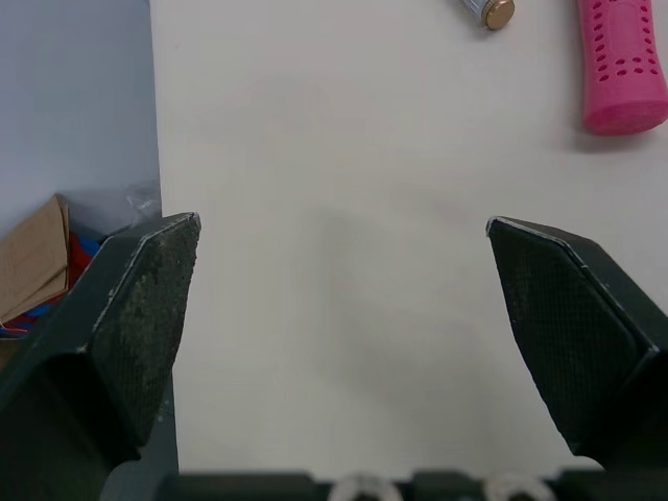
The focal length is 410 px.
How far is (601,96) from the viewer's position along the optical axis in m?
0.137

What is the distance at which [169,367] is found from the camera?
7.7 cm

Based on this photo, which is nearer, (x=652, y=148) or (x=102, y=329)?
(x=102, y=329)

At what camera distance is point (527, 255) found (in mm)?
82

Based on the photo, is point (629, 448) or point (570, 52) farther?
point (570, 52)

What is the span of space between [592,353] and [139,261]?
7.4 centimetres

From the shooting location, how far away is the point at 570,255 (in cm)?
6.9

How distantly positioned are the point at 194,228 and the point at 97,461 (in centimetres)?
5.4

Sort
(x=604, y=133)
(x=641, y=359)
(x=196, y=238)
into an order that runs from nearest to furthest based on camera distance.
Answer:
(x=641, y=359) < (x=196, y=238) < (x=604, y=133)

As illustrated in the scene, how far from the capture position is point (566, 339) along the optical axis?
0.227 feet

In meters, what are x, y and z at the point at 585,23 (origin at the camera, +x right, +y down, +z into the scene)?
(0.097, -0.088, 0.154)

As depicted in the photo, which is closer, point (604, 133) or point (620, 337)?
point (620, 337)

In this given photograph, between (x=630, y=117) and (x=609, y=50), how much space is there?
0.092 feet

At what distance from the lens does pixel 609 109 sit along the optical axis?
0.439 feet

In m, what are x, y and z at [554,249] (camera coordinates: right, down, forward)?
(0.039, 0.000, 0.072)

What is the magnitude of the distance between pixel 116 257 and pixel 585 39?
0.177 meters

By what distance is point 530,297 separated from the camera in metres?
0.081

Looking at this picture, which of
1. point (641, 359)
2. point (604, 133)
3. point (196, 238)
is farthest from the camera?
point (604, 133)

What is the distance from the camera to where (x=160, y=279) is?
0.073 m

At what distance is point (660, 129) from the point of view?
13.2 centimetres

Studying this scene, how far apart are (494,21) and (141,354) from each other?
18.8cm

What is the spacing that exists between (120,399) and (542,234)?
0.078 meters

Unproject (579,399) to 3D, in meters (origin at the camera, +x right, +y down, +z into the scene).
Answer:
(0.041, 0.024, 0.066)
